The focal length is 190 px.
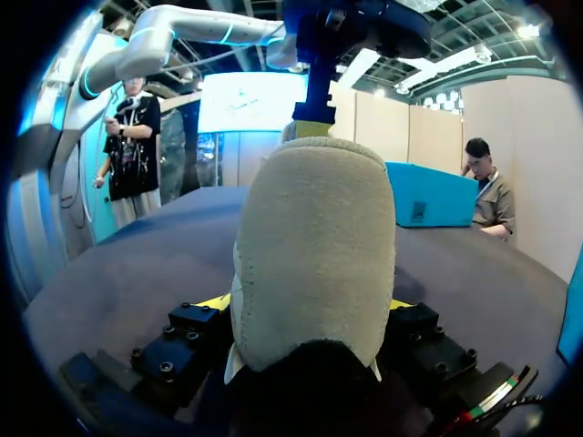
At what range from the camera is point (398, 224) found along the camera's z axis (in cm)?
40.5

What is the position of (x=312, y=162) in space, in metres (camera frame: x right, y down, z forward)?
(0.003, -0.024, 0.071)

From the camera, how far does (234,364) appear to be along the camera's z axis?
0.065 meters

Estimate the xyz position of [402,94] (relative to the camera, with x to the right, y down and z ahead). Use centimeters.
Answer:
(277.7, -368.4, 400.0)

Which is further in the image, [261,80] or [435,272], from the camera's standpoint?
[261,80]

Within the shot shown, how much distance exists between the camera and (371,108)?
6.347 feet

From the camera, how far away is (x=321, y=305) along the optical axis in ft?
0.208

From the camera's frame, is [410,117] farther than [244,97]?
Yes

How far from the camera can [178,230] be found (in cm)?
30.7

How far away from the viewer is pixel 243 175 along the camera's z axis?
1981 millimetres

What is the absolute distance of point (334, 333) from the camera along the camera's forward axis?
6.2 centimetres

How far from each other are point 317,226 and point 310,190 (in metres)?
0.013

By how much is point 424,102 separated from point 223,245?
598.8 centimetres

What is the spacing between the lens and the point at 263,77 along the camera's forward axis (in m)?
1.422

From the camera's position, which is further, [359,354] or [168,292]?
[168,292]

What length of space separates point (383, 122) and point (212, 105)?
194.3 centimetres

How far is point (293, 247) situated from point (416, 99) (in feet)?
20.151

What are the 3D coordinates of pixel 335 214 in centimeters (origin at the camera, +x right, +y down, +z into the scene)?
(1.1, -0.3, 6.9)

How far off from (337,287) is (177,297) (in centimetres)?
16.6

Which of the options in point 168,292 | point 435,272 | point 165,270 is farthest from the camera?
point 435,272

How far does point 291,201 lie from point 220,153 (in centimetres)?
218.4

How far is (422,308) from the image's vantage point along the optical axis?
0.082 m

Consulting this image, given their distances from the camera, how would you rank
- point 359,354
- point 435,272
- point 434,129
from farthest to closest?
point 434,129, point 435,272, point 359,354
